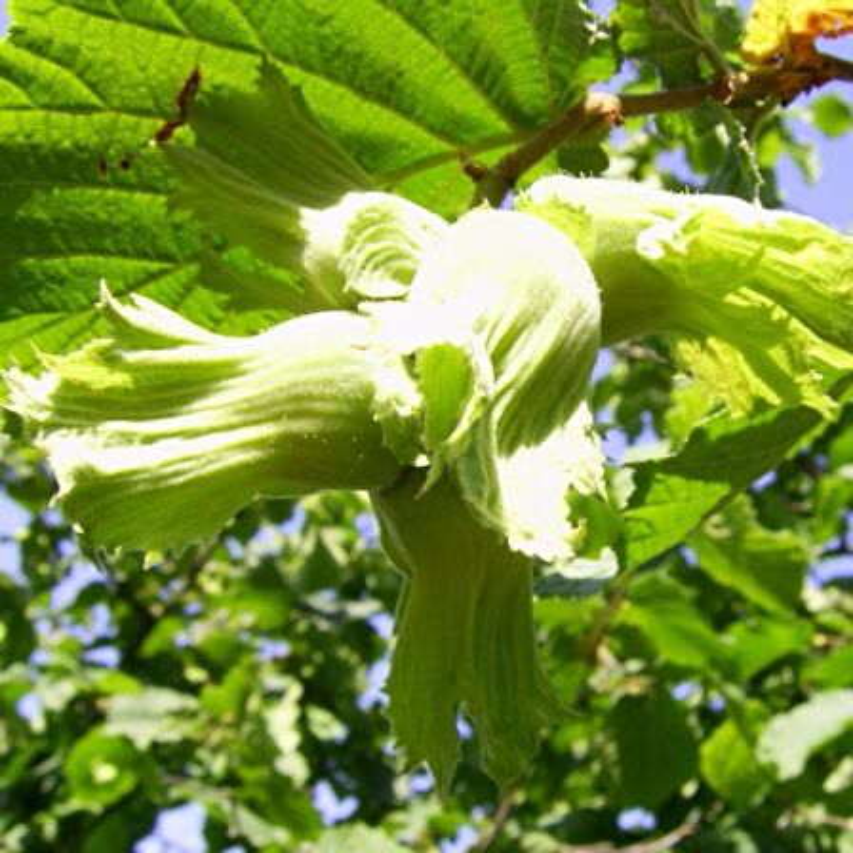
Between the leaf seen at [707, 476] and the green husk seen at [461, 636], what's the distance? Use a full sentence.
The leaf seen at [707, 476] and the green husk seen at [461, 636] are 103 millimeters apart.
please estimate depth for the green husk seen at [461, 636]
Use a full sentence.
The green husk seen at [461, 636] has a depth from the camera of 256 millimeters.
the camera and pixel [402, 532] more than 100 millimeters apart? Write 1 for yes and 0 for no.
1
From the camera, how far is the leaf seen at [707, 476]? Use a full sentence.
The distance between the lens and the leaf seen at [707, 476] is 349 millimeters.
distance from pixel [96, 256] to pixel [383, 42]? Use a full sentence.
As the crow flies, pixel [96, 256] to pixel [383, 42] is 57 millimeters.
